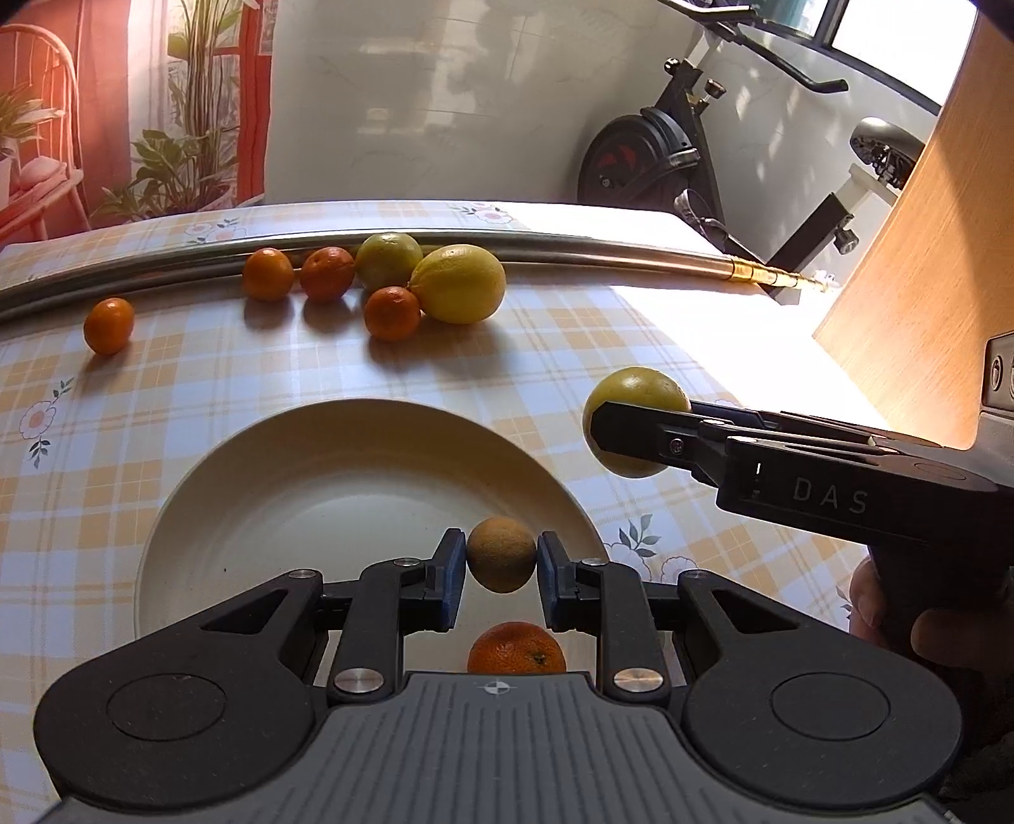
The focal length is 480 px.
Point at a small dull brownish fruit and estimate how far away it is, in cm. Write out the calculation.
Pixel: (501, 553)
Edges: (501, 516), (501, 593)
Size in the image = 593 − 516 = 77 px
Physical size ≈ 2.3 cm
Depth = focal length × physical size / size in the image = 480 × 2.3 / 77 = 14.3 cm
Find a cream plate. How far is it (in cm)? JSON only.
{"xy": [267, 508], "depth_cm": 19.8}
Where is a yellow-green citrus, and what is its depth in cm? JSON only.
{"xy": [635, 390], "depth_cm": 18.1}
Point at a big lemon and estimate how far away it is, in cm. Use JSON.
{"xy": [457, 284], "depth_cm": 28.9}
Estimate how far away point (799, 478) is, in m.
0.107
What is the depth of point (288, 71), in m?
0.897
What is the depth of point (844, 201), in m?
0.653
